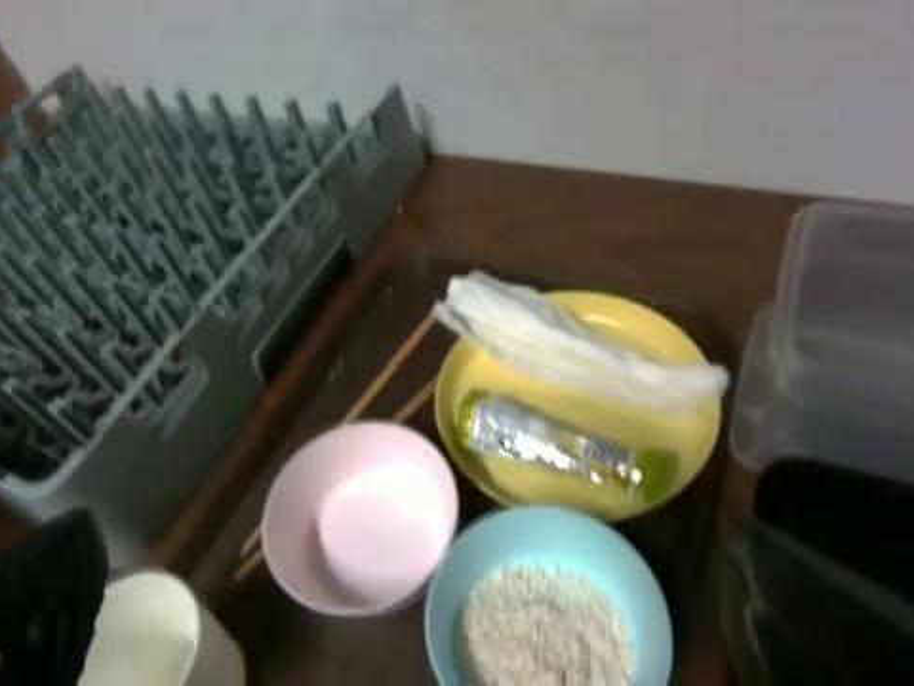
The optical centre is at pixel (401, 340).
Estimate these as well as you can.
The rice's position minus the fingertip position, in camera axes x right, y forward, z up, units of cm: what is it?
(7.7, 24.2, -11.9)
